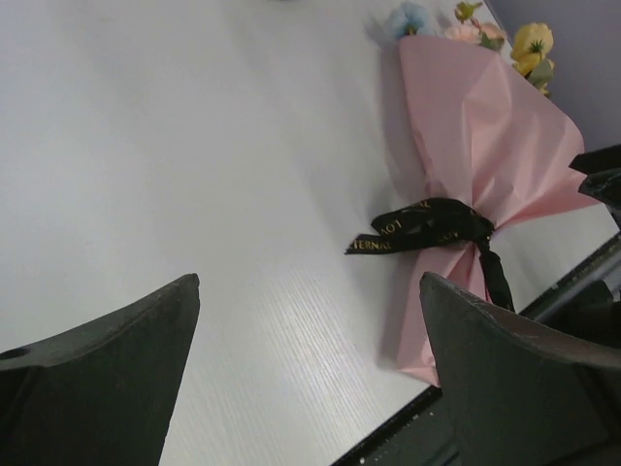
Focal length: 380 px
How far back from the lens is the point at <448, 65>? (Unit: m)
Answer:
~0.451 m
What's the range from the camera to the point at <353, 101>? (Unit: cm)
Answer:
~49.8 cm
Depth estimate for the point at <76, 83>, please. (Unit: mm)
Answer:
~374 mm
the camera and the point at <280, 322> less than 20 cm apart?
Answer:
nope
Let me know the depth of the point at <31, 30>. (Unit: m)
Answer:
~0.374 m
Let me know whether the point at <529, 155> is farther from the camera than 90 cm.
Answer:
nope
